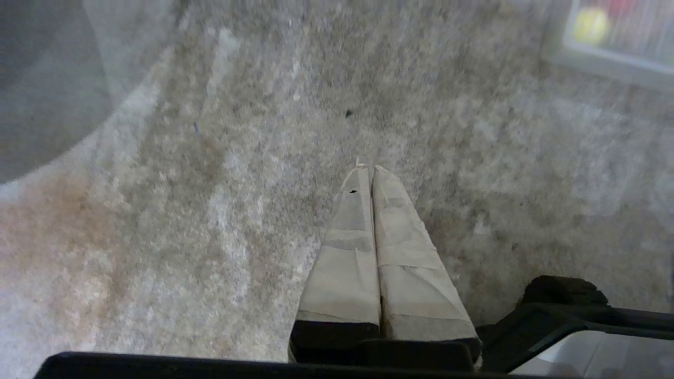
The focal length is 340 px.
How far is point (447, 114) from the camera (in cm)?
55.6
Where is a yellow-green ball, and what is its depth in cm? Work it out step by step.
Position in the image: (593, 24)
Edges: (575, 21), (609, 29)
Size in pixels = √((609 - 575)² + (29 - 21)²) = 35 px
Physical size ≈ 4.9 cm
Depth = focal length · physical size / size in pixels = 340 · 4.9 / 35 = 47.6 cm
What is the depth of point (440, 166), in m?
0.559
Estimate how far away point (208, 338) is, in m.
0.571
